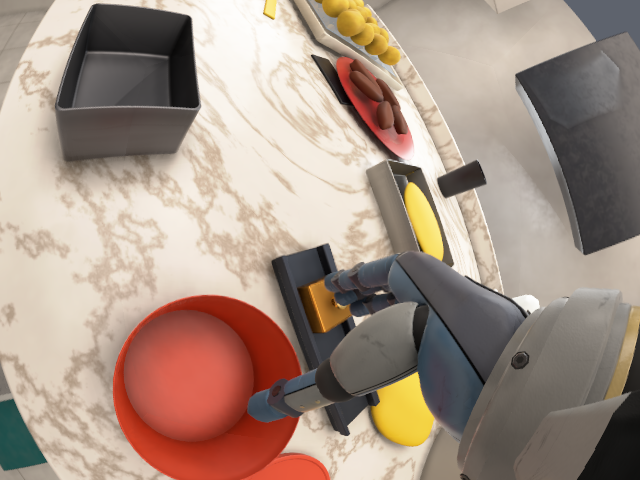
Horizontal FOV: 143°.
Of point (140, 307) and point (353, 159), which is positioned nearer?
point (140, 307)

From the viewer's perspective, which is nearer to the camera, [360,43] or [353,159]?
[353,159]

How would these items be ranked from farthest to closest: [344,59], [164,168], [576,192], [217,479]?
[576,192] > [344,59] > [164,168] > [217,479]

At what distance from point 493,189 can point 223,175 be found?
182.2cm

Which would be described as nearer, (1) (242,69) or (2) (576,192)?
(1) (242,69)

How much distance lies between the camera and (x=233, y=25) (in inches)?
13.89

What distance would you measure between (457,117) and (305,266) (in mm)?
1866

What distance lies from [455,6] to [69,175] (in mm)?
2517

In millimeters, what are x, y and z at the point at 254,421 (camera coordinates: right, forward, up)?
(-61, 192, -169)

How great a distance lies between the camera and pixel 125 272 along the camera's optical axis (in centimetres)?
17.5

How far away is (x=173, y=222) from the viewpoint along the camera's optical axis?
0.719 ft

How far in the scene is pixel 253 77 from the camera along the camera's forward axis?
13.85 inches

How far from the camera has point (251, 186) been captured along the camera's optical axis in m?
0.297

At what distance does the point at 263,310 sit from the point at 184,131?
0.654 feet

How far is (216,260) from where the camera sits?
242 mm

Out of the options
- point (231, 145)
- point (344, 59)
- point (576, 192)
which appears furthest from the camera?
point (576, 192)

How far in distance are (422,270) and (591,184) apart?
4.248 ft

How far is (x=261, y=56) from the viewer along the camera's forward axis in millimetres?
382

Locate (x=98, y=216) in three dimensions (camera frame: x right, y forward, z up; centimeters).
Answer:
(-19.6, 16.6, 2.1)

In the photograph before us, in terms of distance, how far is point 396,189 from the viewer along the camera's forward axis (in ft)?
1.512

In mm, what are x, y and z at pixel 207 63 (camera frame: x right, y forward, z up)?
(-167, 292, 262)

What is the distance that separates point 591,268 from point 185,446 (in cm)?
216.5

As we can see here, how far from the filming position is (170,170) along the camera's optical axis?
0.228 meters
